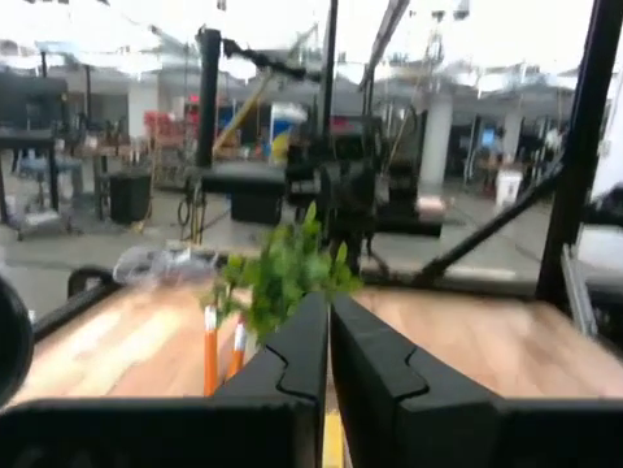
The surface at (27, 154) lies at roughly 4.05 metres from the camera.
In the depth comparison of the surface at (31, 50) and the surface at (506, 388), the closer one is the surface at (506, 388).
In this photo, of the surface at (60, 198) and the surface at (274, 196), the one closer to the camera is the surface at (274, 196).
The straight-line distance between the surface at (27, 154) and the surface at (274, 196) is 4.00 metres.
